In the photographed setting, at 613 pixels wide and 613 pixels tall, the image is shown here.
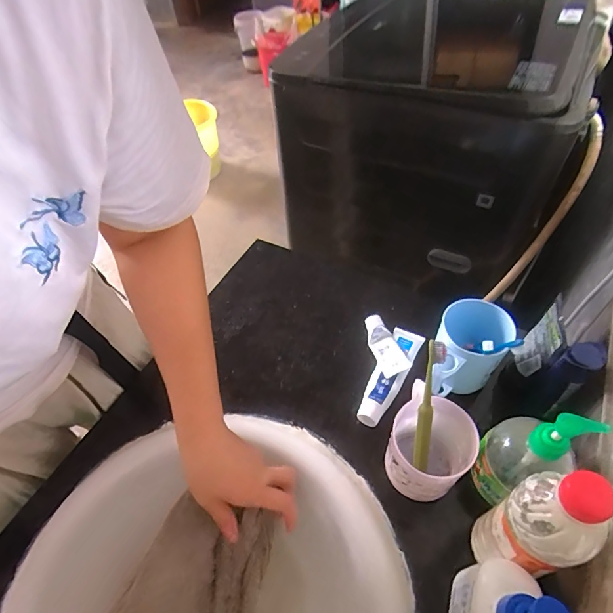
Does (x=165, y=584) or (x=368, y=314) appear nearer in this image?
(x=165, y=584)

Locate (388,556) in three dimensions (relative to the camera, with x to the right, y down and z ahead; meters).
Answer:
(0.087, 0.265, 0.429)

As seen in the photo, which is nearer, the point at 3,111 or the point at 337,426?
the point at 3,111

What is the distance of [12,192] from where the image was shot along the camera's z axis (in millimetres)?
229

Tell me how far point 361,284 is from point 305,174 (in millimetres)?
324

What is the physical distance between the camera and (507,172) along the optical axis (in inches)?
28.37

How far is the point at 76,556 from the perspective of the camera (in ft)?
1.49

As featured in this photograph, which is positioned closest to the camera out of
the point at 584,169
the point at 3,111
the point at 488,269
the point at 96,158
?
the point at 3,111

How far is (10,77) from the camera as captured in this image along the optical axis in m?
0.19

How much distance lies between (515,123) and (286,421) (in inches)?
22.15

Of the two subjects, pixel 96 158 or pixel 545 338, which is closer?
pixel 96 158

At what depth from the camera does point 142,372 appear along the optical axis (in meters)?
0.62

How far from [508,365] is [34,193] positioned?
0.55 meters

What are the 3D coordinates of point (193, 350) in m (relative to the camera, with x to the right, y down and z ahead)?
(-0.112, 0.044, 0.399)

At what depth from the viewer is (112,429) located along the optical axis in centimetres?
57.8

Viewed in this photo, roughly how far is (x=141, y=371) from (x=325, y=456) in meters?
0.31

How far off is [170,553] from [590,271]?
2.496ft

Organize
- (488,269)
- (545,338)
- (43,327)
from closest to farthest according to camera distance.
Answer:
(43,327) < (545,338) < (488,269)

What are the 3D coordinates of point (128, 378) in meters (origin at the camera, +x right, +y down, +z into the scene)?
(-0.257, 0.104, 0.582)

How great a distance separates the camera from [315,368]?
57.7 cm

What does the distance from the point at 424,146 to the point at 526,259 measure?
0.30 metres

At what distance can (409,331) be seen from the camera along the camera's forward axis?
603 mm

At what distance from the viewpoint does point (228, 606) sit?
0.41m
